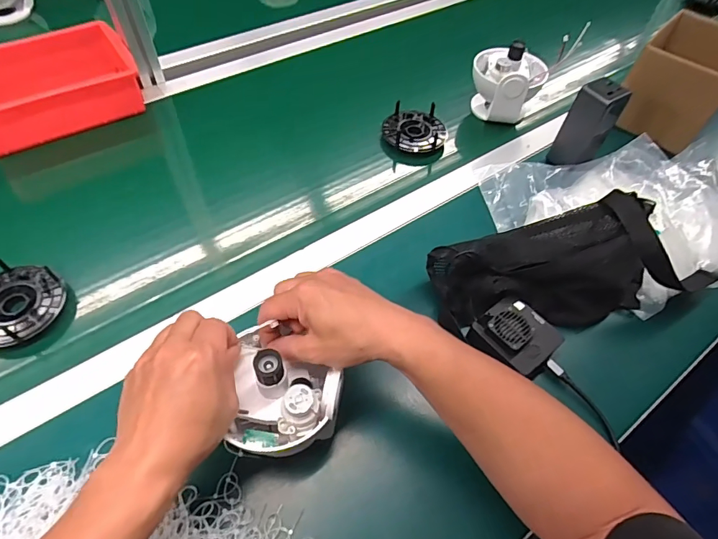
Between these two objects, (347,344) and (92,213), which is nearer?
(347,344)

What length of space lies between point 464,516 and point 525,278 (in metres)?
0.246

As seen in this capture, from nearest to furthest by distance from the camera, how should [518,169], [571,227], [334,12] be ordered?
[571,227], [518,169], [334,12]

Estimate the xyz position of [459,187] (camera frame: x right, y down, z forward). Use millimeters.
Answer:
(144, -118, 635)

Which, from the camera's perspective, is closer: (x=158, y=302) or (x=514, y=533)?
(x=514, y=533)

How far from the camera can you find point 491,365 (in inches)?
14.00

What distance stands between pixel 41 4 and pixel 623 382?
134.5 centimetres

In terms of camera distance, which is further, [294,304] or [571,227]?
[571,227]

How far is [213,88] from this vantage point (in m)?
0.839

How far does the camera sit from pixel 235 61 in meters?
0.815

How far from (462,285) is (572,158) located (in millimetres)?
270

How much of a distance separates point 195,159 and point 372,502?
70.3cm

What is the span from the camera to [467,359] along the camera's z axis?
1.137 ft

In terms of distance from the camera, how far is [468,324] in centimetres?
49.0

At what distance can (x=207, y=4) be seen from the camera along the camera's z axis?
1029mm

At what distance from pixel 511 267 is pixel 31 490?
0.502 m

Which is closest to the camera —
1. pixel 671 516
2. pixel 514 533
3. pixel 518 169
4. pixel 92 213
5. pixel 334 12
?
pixel 671 516

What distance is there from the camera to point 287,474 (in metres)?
0.415

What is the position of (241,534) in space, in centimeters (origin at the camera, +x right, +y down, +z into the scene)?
(-10.0, 22.7, 37.8)

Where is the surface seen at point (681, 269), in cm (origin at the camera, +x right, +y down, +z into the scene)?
(39.4, 0.0, 53.8)

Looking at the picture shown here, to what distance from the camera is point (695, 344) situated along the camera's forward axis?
1.549ft

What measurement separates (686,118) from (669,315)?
294 mm

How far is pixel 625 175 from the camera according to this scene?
1.973ft
